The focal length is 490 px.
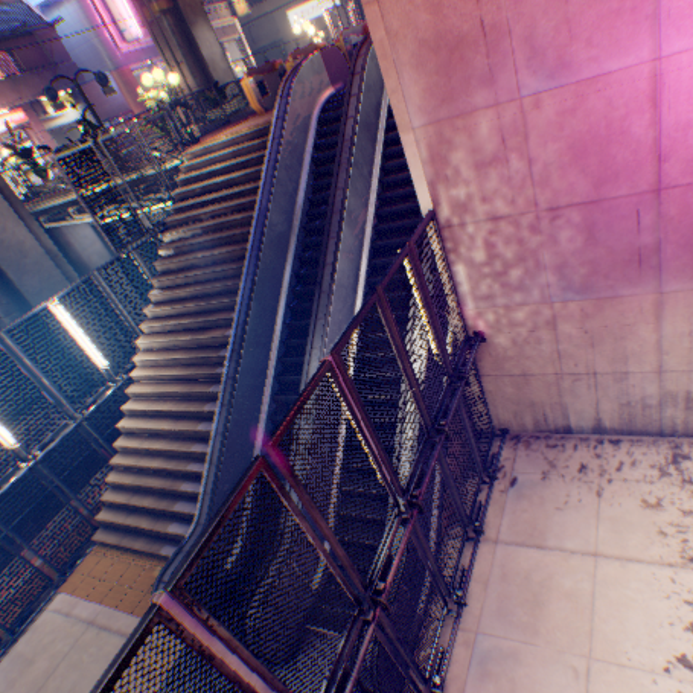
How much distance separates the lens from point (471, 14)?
5879 mm

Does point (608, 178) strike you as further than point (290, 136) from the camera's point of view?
No

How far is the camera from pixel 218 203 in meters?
13.2

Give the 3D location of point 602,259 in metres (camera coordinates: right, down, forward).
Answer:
(3.72, -1.24, 6.85)

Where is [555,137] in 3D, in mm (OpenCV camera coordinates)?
(2703, -2660, 6226)

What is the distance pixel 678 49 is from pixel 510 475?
6703 mm

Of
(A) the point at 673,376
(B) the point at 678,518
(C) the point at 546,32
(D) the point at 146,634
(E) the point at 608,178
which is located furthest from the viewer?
(A) the point at 673,376

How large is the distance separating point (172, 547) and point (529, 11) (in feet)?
35.7

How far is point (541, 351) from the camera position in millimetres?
8192

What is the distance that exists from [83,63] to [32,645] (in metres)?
39.5

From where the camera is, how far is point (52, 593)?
35.6 ft

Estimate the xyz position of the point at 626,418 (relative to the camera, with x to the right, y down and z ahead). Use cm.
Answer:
(504, 130, 827)

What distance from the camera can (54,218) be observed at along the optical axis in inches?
787

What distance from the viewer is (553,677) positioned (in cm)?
591

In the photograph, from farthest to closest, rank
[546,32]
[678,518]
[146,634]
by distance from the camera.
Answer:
[678,518], [546,32], [146,634]

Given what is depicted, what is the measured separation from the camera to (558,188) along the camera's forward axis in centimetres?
656

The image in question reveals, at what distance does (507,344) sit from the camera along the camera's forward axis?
8408mm

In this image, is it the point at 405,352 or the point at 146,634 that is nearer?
the point at 146,634

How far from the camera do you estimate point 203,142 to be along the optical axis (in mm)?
15461

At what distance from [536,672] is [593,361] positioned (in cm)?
476

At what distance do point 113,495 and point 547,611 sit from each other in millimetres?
9762

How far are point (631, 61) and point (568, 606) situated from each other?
23.1ft

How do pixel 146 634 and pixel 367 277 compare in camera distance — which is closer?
pixel 146 634
